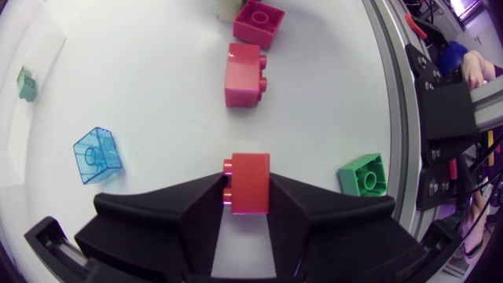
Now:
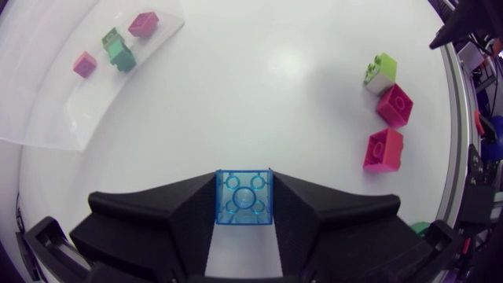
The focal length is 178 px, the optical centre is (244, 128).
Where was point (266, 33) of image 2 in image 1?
[120, 17]
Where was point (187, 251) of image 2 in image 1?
on the gripper
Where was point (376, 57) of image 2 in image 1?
out of view
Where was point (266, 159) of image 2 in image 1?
[119, 129]
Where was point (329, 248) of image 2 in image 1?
on the gripper
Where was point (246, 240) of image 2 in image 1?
hidden
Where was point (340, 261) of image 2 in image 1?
on the gripper
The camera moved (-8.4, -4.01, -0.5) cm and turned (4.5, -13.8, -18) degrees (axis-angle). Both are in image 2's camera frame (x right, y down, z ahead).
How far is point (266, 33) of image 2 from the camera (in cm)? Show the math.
Match in image 1: (120, 17)
Lens distortion: too large to triangulate
Depth by eye ≈ 17.6 cm
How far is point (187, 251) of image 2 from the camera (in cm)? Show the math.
Match in image 1: it moves with the camera, so can't triangulate
Depth by eye ≈ 4.8 cm
